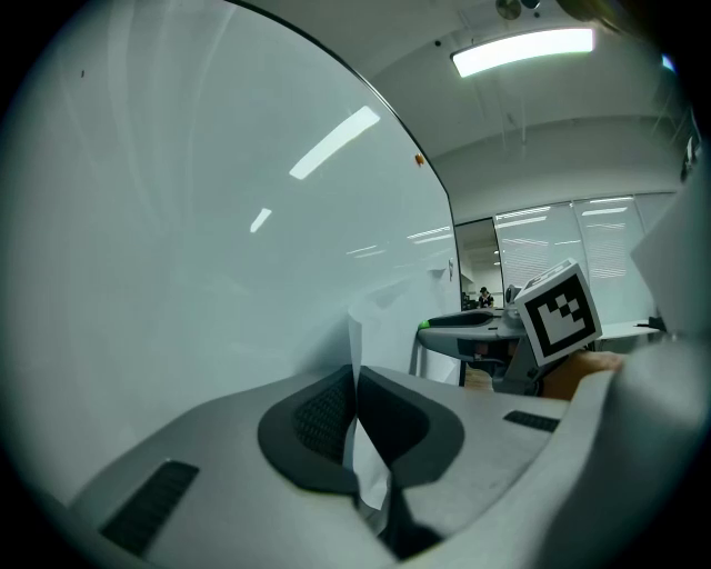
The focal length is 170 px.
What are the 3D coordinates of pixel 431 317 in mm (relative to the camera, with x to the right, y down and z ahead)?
(127, 54, 265)

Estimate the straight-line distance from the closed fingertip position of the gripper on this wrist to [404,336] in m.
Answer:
0.10

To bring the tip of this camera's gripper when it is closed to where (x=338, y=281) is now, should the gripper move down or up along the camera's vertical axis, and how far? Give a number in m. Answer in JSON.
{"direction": "up", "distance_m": 0.056}

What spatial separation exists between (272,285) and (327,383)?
61 millimetres

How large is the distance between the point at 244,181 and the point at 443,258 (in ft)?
1.31

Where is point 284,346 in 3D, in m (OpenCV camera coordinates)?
(-0.040, 0.035, 0.088)

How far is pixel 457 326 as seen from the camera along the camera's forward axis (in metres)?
0.20

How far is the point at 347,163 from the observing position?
0.14m

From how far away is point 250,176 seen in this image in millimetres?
77

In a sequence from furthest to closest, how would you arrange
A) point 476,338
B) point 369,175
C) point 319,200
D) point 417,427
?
point 369,175 → point 476,338 → point 319,200 → point 417,427

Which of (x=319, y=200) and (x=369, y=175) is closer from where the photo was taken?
(x=319, y=200)

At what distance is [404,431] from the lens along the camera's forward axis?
0.06 m

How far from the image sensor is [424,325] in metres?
0.22

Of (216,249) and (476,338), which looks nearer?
(216,249)

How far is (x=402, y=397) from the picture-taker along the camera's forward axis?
6.6 cm

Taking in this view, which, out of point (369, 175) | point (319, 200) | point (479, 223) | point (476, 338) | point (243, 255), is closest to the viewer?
point (243, 255)

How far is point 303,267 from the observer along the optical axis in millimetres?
102

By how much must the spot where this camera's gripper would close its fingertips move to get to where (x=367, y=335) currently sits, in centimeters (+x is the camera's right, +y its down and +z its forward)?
(0.2, -1.1, 3.0)

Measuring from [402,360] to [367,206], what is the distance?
17.5 cm

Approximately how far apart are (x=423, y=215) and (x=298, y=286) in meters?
0.28

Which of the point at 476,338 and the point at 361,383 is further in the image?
the point at 476,338

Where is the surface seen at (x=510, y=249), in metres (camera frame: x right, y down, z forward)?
(2.065, -0.477, 1.746)

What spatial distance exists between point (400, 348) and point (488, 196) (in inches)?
109.43

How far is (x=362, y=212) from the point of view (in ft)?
0.49

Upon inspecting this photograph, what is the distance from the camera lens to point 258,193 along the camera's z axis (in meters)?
0.08

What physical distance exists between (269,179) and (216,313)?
8.2 cm

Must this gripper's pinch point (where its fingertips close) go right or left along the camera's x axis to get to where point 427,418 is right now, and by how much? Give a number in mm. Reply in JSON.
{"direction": "right", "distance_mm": 19}
